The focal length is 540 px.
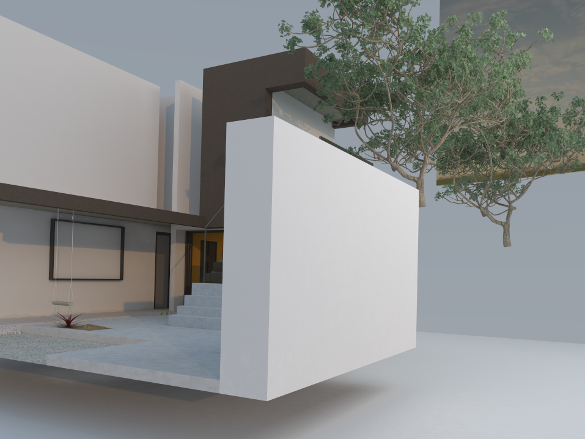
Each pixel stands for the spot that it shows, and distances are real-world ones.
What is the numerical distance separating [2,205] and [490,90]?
10.2 metres

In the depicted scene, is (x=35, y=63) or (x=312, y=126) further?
(x=312, y=126)

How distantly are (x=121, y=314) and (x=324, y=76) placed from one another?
22.0 feet

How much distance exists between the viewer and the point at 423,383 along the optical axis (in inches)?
333

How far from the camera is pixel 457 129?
876 inches

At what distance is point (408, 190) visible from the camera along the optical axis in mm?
7724

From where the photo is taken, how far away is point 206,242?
14539 millimetres

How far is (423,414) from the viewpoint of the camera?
21.3ft

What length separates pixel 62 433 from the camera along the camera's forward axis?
17.5 ft

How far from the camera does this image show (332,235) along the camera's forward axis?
5.51 metres

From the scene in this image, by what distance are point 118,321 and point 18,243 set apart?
280 centimetres

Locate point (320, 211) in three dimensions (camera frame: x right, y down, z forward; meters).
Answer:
(0.27, -0.08, 5.28)

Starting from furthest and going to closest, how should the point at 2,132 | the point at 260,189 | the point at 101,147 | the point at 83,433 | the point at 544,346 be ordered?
1. the point at 544,346
2. the point at 101,147
3. the point at 2,132
4. the point at 83,433
5. the point at 260,189

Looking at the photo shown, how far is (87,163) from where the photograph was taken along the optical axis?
1219 centimetres

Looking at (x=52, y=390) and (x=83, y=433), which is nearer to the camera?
(x=83, y=433)

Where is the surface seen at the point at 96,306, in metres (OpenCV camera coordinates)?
(-4.50, 1.98, 12.20)

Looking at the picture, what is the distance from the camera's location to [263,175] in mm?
4553

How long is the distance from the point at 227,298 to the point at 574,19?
1994 centimetres

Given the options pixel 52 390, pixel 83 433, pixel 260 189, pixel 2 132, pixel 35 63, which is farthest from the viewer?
pixel 35 63

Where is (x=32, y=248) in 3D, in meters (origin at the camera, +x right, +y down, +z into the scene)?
(-5.28, 0.59, 10.87)

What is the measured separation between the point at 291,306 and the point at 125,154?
968cm

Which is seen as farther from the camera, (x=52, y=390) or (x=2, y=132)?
(x=2, y=132)

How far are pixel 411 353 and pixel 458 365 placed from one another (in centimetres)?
163
